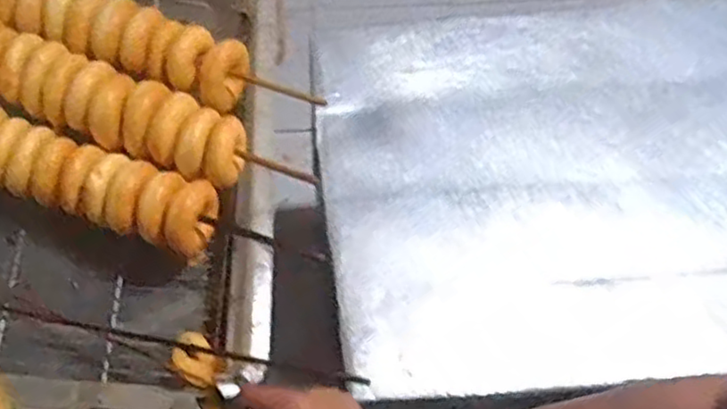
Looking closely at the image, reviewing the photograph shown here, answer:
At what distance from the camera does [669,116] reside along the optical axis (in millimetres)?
1007

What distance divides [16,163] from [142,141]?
0.483 ft

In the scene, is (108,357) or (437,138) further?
(437,138)

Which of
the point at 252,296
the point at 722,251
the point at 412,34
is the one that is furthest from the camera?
the point at 412,34

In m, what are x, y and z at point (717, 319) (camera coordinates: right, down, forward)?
(0.439, 0.147, 0.895)

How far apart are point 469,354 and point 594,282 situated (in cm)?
17.8

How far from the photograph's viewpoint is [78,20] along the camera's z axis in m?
0.840

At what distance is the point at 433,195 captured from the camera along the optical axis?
0.941 m

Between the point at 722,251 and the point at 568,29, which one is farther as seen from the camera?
the point at 568,29

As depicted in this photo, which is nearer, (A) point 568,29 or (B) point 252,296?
(B) point 252,296

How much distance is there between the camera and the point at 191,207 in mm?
770

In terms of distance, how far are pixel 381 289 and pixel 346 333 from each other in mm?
70

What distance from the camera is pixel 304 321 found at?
4.125ft

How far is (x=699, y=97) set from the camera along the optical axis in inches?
40.38

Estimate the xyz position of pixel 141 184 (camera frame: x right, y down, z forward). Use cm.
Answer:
(-25.6, -2.2, 77.3)

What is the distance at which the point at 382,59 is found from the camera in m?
1.036

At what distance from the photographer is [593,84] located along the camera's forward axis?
103.7 cm

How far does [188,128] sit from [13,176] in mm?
213

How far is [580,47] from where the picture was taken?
1.075 meters

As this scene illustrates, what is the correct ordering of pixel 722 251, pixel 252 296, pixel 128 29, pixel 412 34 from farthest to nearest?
pixel 412 34 → pixel 722 251 → pixel 128 29 → pixel 252 296

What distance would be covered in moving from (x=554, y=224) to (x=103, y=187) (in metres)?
0.580

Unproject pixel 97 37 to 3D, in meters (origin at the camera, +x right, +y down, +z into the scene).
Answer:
(-0.330, -0.203, 0.845)

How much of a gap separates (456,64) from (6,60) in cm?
60.4
